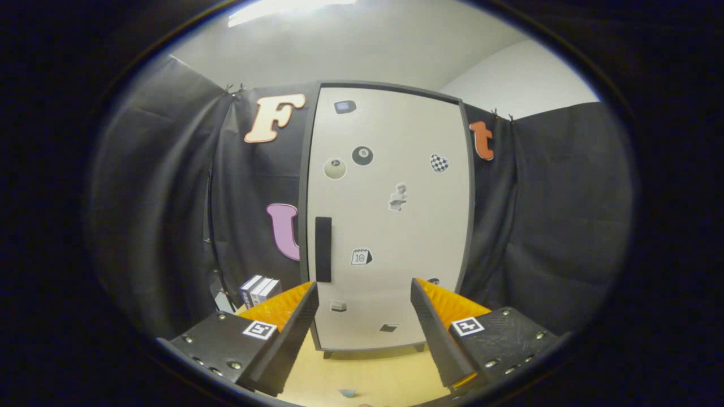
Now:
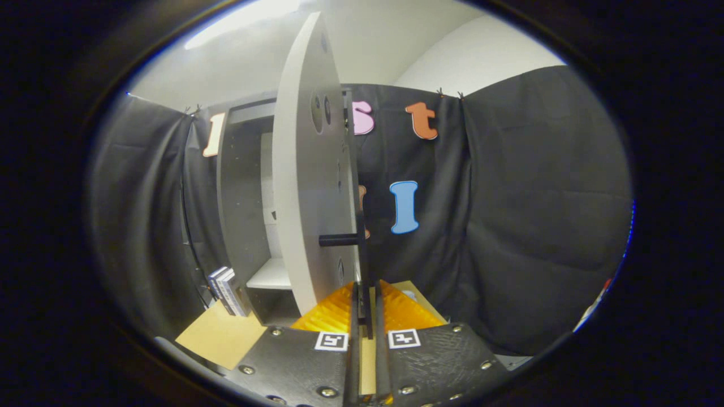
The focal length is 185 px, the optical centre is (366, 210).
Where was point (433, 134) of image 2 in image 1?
[490, 155]
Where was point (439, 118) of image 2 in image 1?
[495, 139]
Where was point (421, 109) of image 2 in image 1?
[482, 128]
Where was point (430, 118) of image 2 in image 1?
[488, 139]
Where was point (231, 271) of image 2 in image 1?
[269, 282]
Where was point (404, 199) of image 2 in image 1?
hidden
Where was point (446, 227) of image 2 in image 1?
[490, 247]
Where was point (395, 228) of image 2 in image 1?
hidden
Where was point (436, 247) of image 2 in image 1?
[479, 266]
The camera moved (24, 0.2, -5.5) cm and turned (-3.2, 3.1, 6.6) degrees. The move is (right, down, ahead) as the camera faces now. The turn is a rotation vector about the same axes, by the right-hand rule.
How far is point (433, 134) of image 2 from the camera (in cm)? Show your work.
In image 1: (490, 155)
Lens distortion: too large to triangulate
Estimated depth ≈ 91.8 cm
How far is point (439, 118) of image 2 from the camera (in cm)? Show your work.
In image 1: (495, 139)
Lens distortion: too large to triangulate
Estimated depth ≈ 91.3 cm
